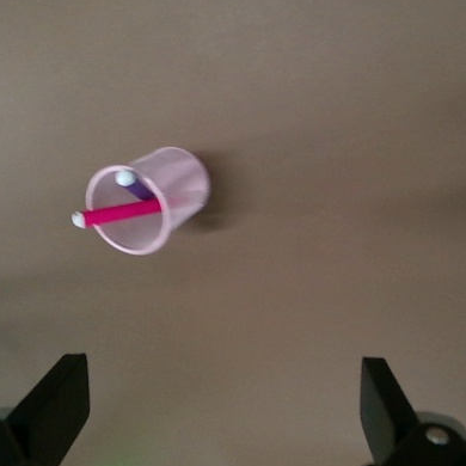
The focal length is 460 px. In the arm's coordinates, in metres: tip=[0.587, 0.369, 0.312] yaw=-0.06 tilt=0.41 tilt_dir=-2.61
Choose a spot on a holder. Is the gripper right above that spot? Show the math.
Holder: pixel (182, 181)
Spot straight below the gripper: (358, 155)
Gap right in the image ≈ -0.168 m
Gap up in the image ≈ -0.027 m
Image right, in the arm's axes = (cos(yaw), sin(yaw)) = (cos(-0.06), sin(-0.06)) = (0.998, -0.060)
Image up, in the arm's axes = (-sin(yaw), cos(yaw)) = (0.060, 0.998)
Move = gap right × image right + gap up × image up = -0.168 × (0.998, -0.060) + (-0.027) × (0.060, 0.998) = (-0.169, -0.017) m
Target = tip + move = (0.587, 0.369) + (-0.169, -0.017) = (0.418, 0.352) m
Distance to move = √((-0.169)² + (-0.017)²) = 0.170 m
Lined up (within 0.02 m)? 0.170 ≥ 0.02, so no
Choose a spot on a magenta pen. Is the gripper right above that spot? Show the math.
Magenta pen: pixel (126, 213)
Spot straight below the gripper: (358, 155)
Gap right in the image ≈ -0.207 m
Gap up in the image ≈ -0.052 m
Image right, in the arm's axes = (cos(yaw), sin(yaw)) = (cos(-0.06), sin(-0.06)) = (0.998, -0.060)
Image up, in the arm's axes = (-sin(yaw), cos(yaw)) = (0.060, 0.998)
Move = gap right × image right + gap up × image up = -0.207 × (0.998, -0.060) + (-0.052) × (0.060, 0.998) = (-0.210, -0.039) m
Target = tip + move = (0.587, 0.369) + (-0.210, -0.039) = (0.377, 0.330) m
Distance to move = √((-0.210)² + (-0.039)²) = 0.214 m
Lined up (within 0.02 m)? 0.214 ≥ 0.02, so no
